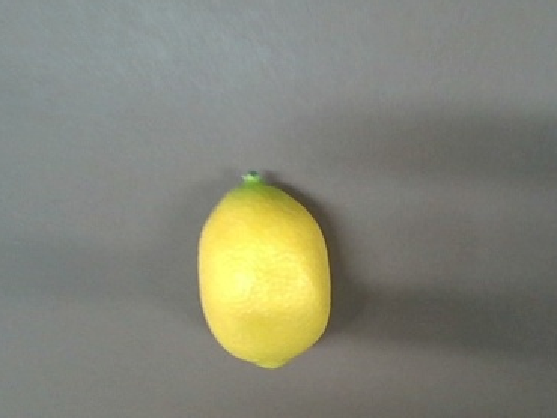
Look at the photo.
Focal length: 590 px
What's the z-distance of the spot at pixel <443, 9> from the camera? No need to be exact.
28 cm
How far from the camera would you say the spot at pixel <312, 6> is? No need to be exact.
29 cm
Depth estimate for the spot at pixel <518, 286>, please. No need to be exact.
30 cm
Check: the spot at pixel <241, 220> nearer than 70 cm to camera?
Yes
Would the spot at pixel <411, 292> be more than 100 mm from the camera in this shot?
Yes
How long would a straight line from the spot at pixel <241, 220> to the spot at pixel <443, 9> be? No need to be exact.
14 cm
